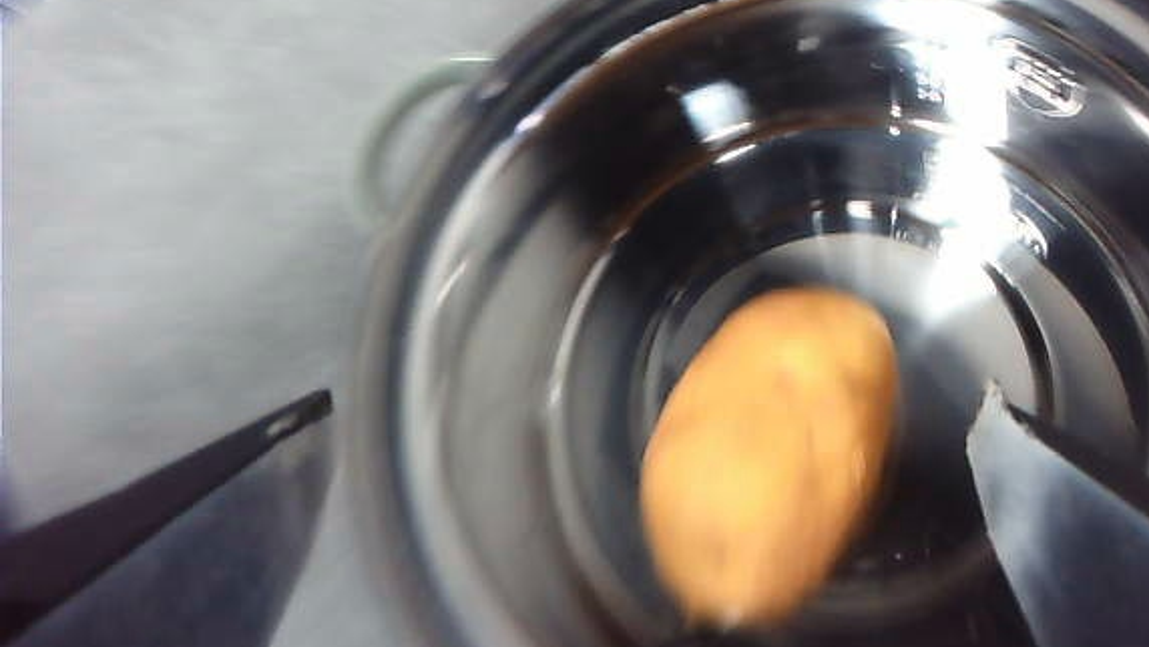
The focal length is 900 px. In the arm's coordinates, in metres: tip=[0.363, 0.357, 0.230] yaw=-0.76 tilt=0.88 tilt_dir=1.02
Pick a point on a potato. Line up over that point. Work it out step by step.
Potato: pixel (770, 445)
Where the gripper would land: (755, 535)
Offset right in the image ≈ 0.006 m
Offset up in the image ≈ 0.022 m
Image right, in the arm's axes = (cos(yaw), sin(yaw)) = (cos(-0.76), sin(-0.76)) = (0.725, -0.689)
Image up, in the arm's axes = (-sin(yaw), cos(yaw)) = (0.689, 0.725)
Move = offset right × image right + offset up × image up = 0.006 × (0.725, -0.689) + 0.022 × (0.689, 0.725) = (0.020, 0.012) m
New position = tip + move = (0.363, 0.357) + (0.020, 0.012) = (0.383, 0.369) m
Distance to move = √(0.020² + 0.012²) = 0.023 m
Lined up before moving (within 0.02 m)? 0.023 ≥ 0.02, so no
